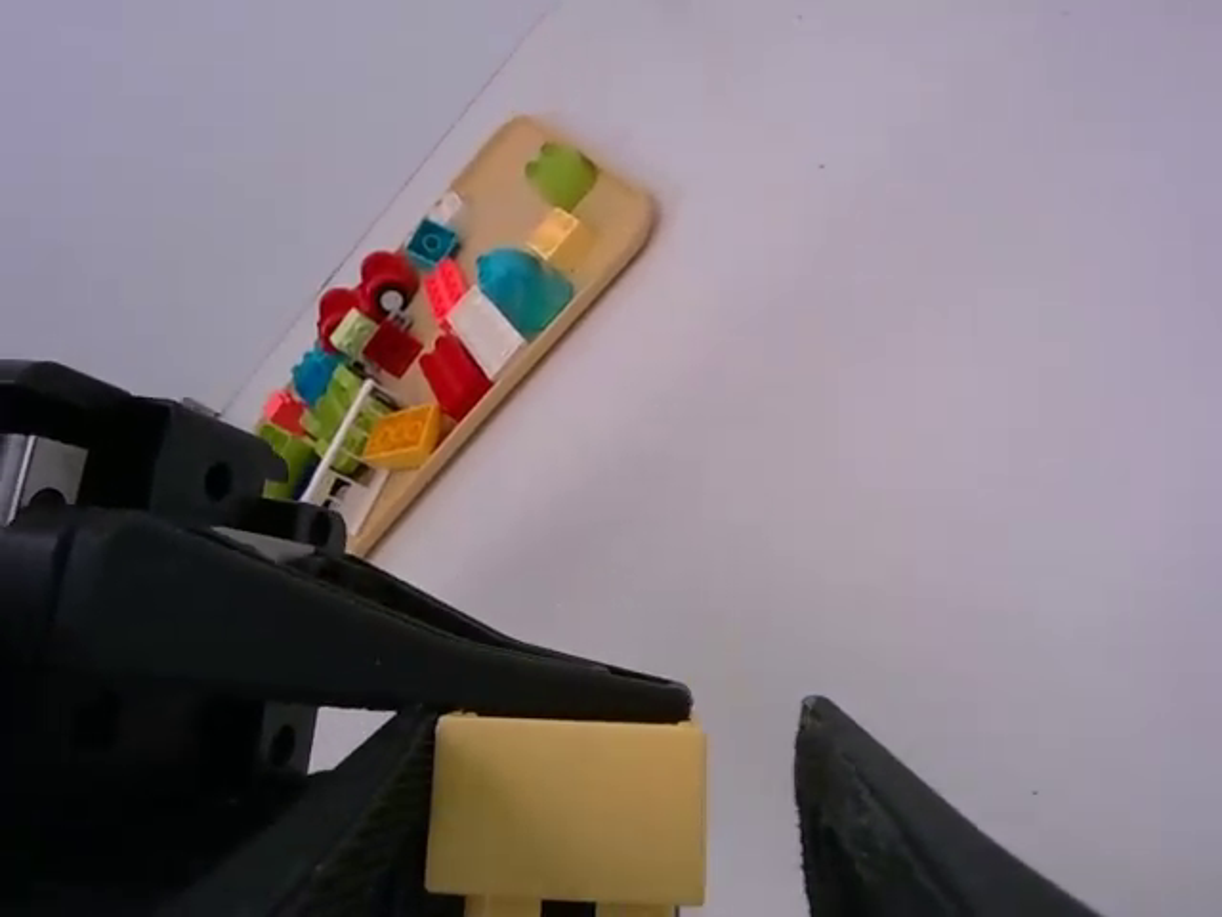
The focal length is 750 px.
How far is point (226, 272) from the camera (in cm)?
72.2
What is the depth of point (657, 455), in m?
0.36
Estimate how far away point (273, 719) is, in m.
0.13
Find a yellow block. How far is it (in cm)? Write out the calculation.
Pixel: (405, 438)
Opposite edges: (401, 411), (401, 469)
Apparent span = 469 - 411 = 58 px
Actual span ≈ 3.7 cm
Distance = focal length × actual span / apparent span = 750 × 3.7 / 58 = 47.8 cm
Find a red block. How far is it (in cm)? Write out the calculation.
Pixel: (455, 377)
Opposite edges: (434, 391), (473, 360)
Apparent span = √((473 - 434)² + (391 - 360)²) = 50 px
Actual span ≈ 3.2 cm
Distance = focal length × actual span / apparent span = 750 × 3.2 / 50 = 48.0 cm
